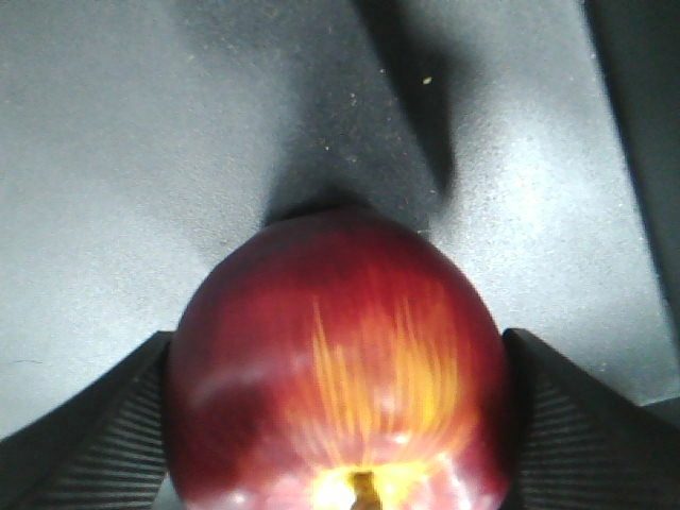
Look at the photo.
> Of the two, the point at <473, 387> and the point at <528, 341>, which one is farther back?
the point at <528, 341>
> how far away is the point at <193, 51> from the camera in this shot
(Unit: inches) No need to be exact.
5in
> What's the camera depth reading for the dark red apple at <338, 366>? (Unit: inches) No need to be exact.
3in
> Need to know the nearer one: the point at <447, 254> or the point at <302, 493>.
the point at <302, 493>
> Check: the point at <340, 46> nearer than 2in to camera?
no
